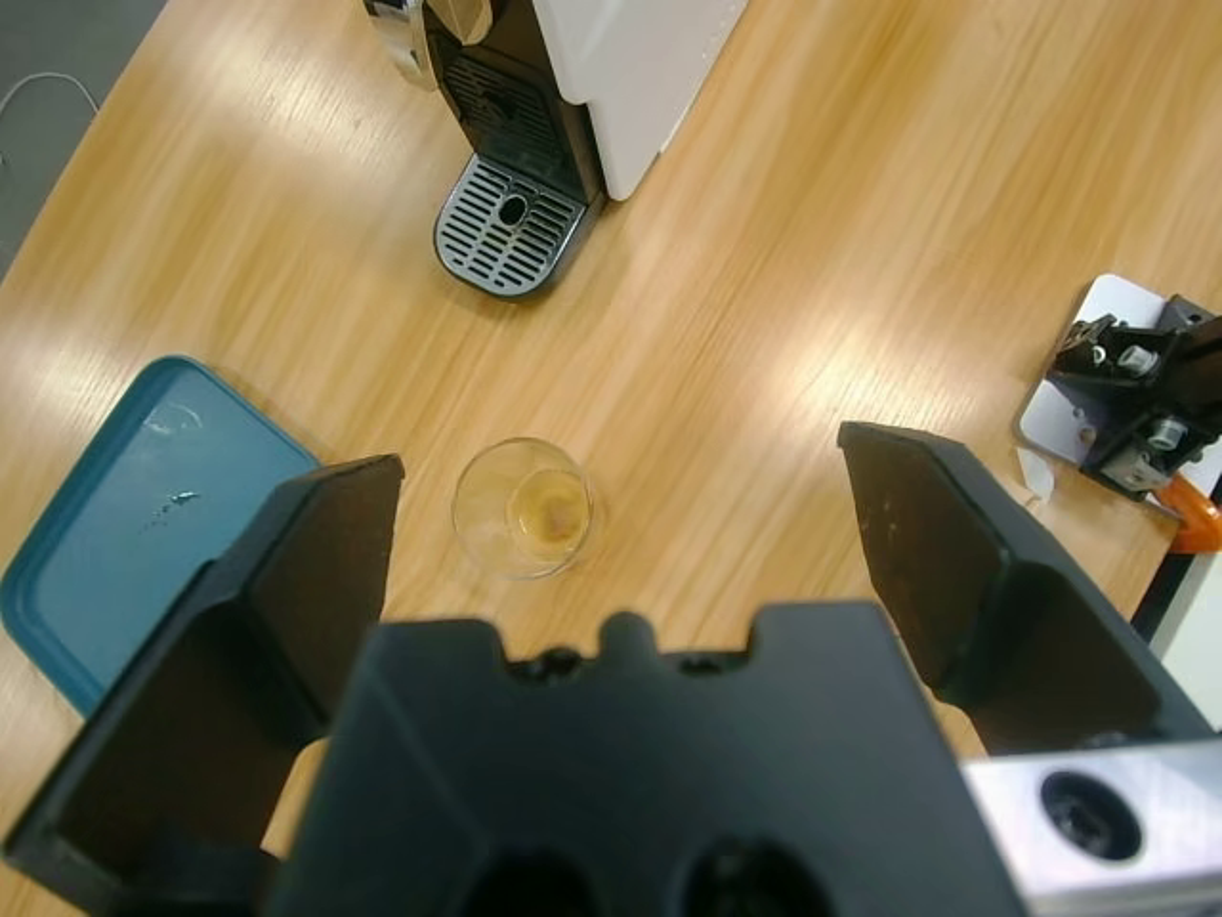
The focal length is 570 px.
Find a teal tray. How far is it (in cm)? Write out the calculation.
Position in the image: (134, 526)
Edge pixels: (20, 647), (244, 402)
Size in the image = sqrt((244 - 20)**2 + (647 - 402)**2) = 332 px
Real size ~ 24.0 cm
Distance = focal length * real size / size in the image = 570 * 24.0 / 332 = 41.2 cm
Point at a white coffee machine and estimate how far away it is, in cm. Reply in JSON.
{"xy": [631, 67], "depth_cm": 28.3}
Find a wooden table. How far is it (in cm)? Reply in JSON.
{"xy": [766, 323], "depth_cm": 35.5}
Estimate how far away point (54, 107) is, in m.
1.367
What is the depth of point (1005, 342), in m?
0.338
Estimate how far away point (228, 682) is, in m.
0.073
